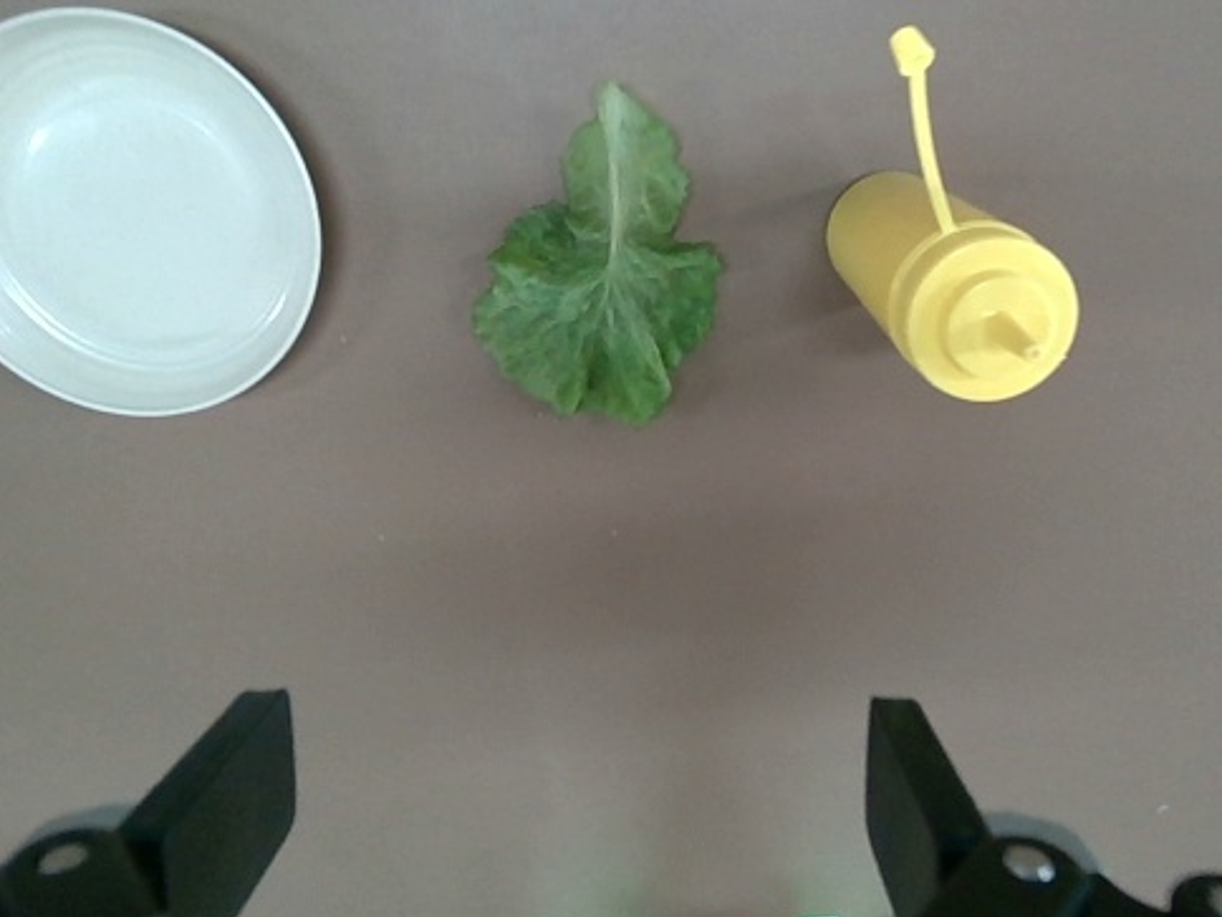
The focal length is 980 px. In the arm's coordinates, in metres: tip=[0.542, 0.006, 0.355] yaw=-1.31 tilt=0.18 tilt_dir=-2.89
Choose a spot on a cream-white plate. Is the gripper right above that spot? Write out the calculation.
Cream-white plate: at (112, 208)
Spot straight below the gripper: (626, 285)
Gap right in the image ≈ -0.258 m
Gap up in the image ≈ 0.041 m
Image right, in the arm's axes = (cos(yaw), sin(yaw)) = (cos(-1.31), sin(-1.31)) = (0.258, -0.966)
Image up, in the arm's axes = (-sin(yaw), cos(yaw)) = (0.966, 0.258)
Move = gap right × image right + gap up × image up = -0.258 × (0.258, -0.966) + 0.041 × (0.966, 0.258) = (-0.027, 0.260) m
New position = tip + move = (0.542, 0.006) + (-0.027, 0.260) = (0.515, 0.266) m
Distance to move = √((-0.027)² + 0.260²) = 0.261 m
Lined up (within 0.02 m)? 0.261 ≥ 0.02, so no
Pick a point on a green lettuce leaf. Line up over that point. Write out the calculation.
Green lettuce leaf: at (594, 309)
Spot straight below the gripper: (626, 285)
Gap right in the image ≈ -0.016 m
Gap up in the image ≈ -0.012 m
Image right, in the arm's axes = (cos(yaw), sin(yaw)) = (cos(-1.31), sin(-1.31)) = (0.258, -0.966)
Image up, in the arm's axes = (-sin(yaw), cos(yaw)) = (0.966, 0.258)
Move = gap right × image right + gap up × image up = -0.016 × (0.258, -0.966) + (-0.012) × (0.966, 0.258) = (-0.016, 0.012) m
New position = tip + move = (0.542, 0.006) + (-0.016, 0.012) = (0.526, 0.018) m
Distance to move = √((-0.016)² + 0.012²) = 0.02000 m
Already lined up (within 0.02 m)? 0.02000 ≥ 0.02, so no
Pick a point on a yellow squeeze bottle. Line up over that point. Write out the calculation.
Yellow squeeze bottle: at (978, 304)
Spot straight below the gripper: (626, 285)
Gap right in the image ≈ 0.125 m
Gap up in the image ≈ 0.025 m
Image right, in the arm's axes = (cos(yaw), sin(yaw)) = (cos(-1.31), sin(-1.31)) = (0.258, -0.966)
Image up, in the arm's axes = (-sin(yaw), cos(yaw)) = (0.966, 0.258)
Move = gap right × image right + gap up × image up = 0.125 × (0.258, -0.966) + 0.025 × (0.966, 0.258) = (0.056, -0.114) m
New position = tip + move = (0.542, 0.006) + (0.056, -0.114) = (0.598, -0.108) m
Distance to move = √(0.056² + (-0.114)²) = 0.127 m
Already lined up (within 0.02 m)? 0.127 ≥ 0.02, so no
